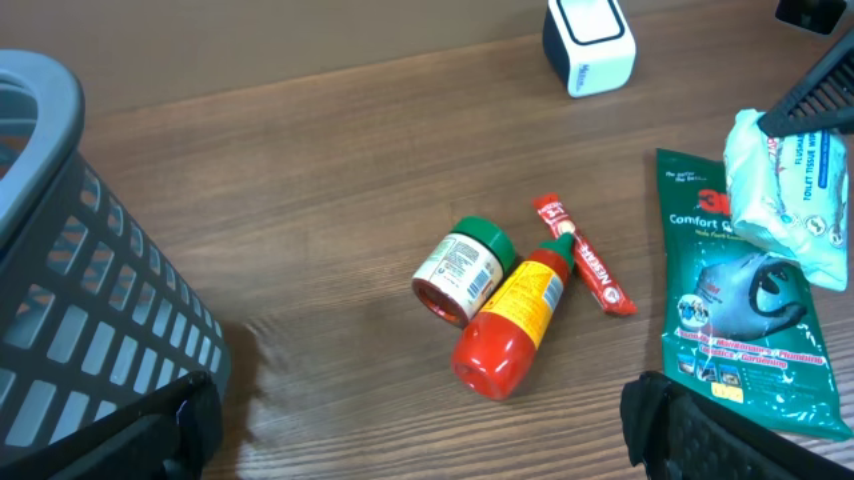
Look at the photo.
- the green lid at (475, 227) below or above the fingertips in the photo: above
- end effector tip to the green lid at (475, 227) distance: 31 centimeters
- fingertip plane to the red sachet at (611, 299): 27 centimeters
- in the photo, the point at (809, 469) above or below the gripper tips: below
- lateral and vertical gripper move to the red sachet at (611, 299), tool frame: right 17 centimeters / down 16 centimeters
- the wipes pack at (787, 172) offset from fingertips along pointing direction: 21 centimeters
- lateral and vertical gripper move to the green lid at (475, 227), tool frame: right 4 centimeters / down 9 centimeters
